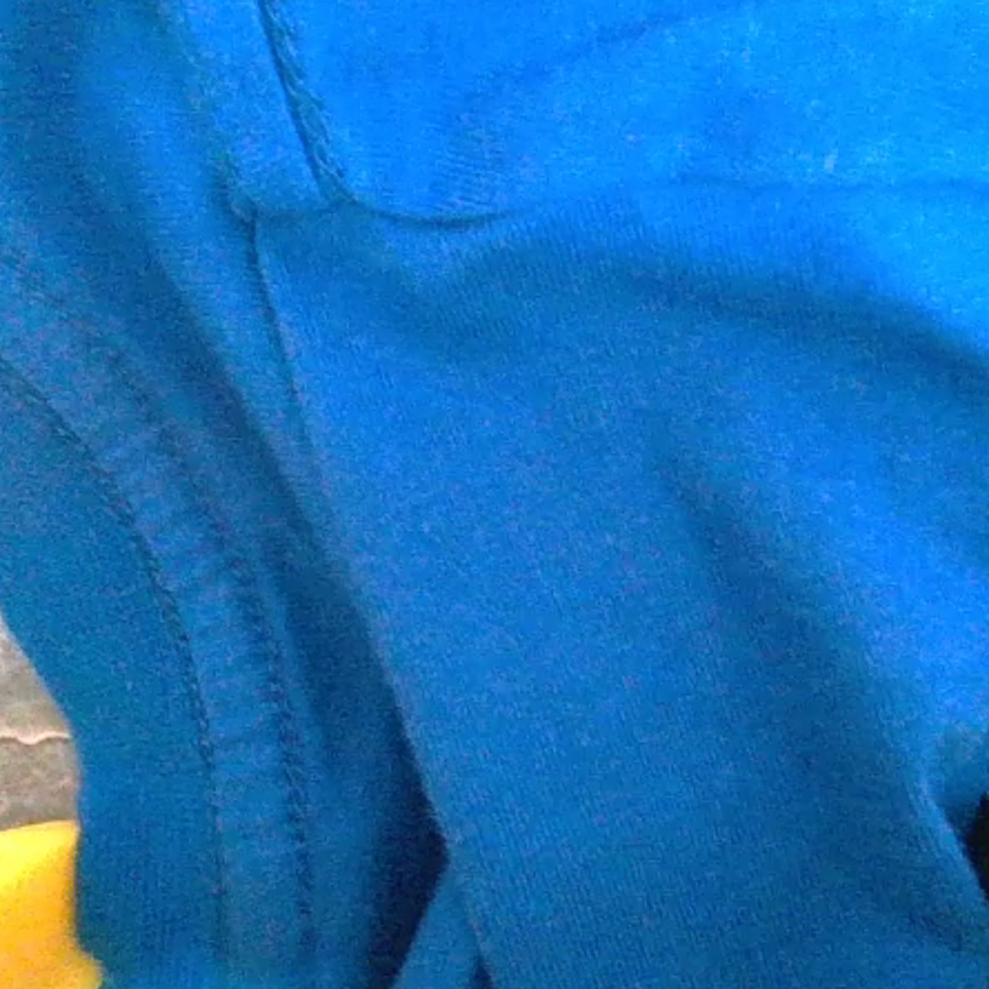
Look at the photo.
claw alignment to the blue t-shirt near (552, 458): Right: 0.00 m, then up: 0.04 m
